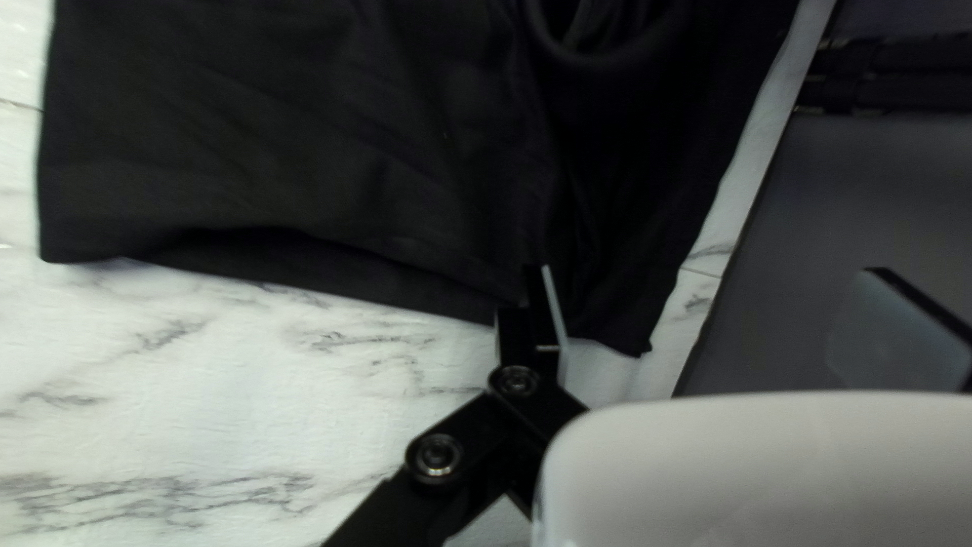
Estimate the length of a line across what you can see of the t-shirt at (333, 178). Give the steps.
Actual size ≈ 36.6 cm
Edge pixels: (37, 178), (720, 178)
Size in pixels = 720 - 37 = 683 px
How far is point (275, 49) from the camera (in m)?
0.231
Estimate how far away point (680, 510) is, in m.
0.065
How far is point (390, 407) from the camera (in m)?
0.322
